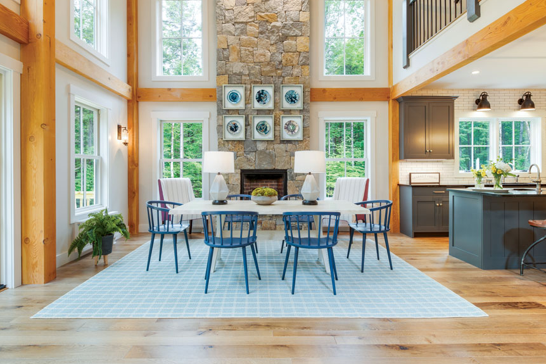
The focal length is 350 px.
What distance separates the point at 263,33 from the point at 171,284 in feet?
14.8

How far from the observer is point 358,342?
7.37 ft

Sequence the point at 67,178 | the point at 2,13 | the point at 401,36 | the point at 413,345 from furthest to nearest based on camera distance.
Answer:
1. the point at 401,36
2. the point at 67,178
3. the point at 2,13
4. the point at 413,345

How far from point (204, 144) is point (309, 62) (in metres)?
2.37

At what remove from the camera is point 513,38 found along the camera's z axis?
329 centimetres

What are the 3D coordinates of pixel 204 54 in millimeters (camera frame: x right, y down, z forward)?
(-1249, -2319, 6179)

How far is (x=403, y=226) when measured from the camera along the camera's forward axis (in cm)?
615

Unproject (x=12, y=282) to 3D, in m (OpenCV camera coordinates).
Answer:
(-2.43, 0.94, 3.17)

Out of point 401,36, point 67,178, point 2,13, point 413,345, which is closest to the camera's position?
point 413,345

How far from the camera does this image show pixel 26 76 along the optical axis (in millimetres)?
3227

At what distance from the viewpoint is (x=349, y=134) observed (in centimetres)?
644

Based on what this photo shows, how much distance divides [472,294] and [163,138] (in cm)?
527

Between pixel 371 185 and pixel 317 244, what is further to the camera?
pixel 371 185

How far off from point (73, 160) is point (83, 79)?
3.66ft

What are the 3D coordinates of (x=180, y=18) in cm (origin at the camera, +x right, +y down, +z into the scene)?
(-169, -300, 623)

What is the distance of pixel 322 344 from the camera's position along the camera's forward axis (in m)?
2.21

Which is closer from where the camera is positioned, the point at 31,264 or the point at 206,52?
the point at 31,264

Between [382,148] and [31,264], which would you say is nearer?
[31,264]

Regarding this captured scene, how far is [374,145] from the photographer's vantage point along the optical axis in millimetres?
6301

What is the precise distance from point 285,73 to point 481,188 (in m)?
3.50

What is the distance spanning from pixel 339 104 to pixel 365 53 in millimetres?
1071

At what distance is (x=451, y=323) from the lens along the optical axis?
2.54 metres

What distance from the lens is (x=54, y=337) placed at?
226 cm
